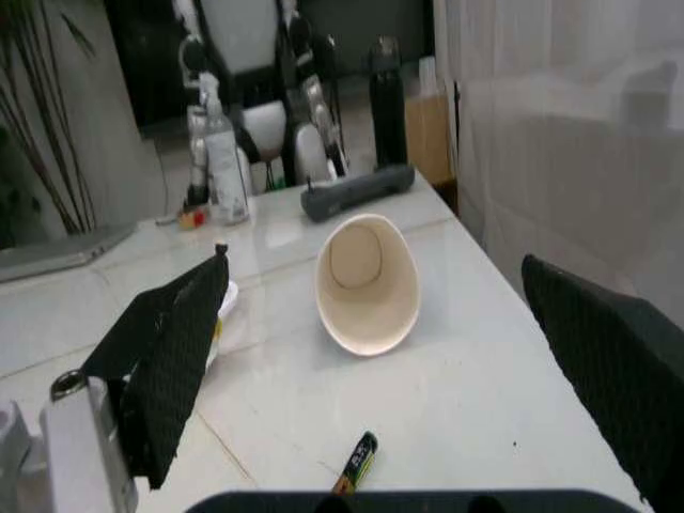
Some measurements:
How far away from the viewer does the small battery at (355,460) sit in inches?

8

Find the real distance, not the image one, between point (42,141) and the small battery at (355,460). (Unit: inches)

115

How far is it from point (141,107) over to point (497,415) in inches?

102

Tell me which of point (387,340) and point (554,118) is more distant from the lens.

point (554,118)

